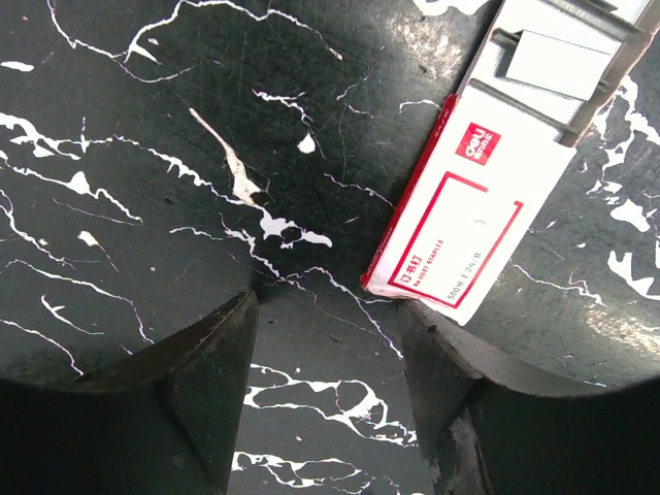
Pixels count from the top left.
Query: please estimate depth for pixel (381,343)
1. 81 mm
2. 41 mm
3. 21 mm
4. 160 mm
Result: 4. 160 mm
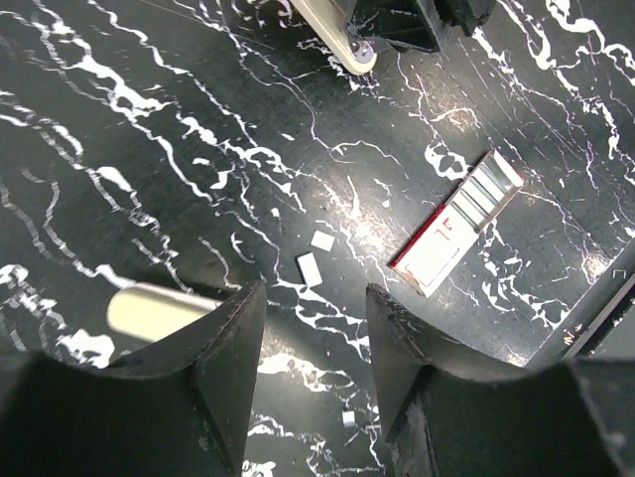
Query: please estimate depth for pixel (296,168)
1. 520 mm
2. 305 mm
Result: 2. 305 mm
